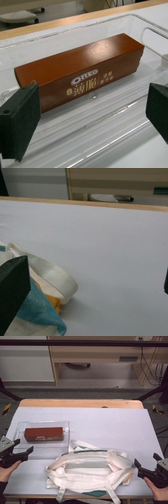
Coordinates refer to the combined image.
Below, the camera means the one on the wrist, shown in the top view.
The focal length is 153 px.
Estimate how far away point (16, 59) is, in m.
0.24
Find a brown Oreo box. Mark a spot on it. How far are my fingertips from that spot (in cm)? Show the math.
Where the fingertips would meet: at (90, 94), depth ≈ 11.4 cm
Brown Oreo box: at (80, 73), depth ≈ 19.5 cm
Forward = object depth - fingertip depth = 19.5 - 11.4 = 8.1 cm
Right of the fingertips ≈ -0.7 cm
Down from the fingertips ≈ -2.1 cm
Straight-line distance = sqrt(forward^2 + right^2 + down^2) = sqrt(8.1^2 + (-0.7)^2 + (-2.1)^2) = 8.4 cm
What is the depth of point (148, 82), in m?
0.26
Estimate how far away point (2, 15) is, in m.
1.66
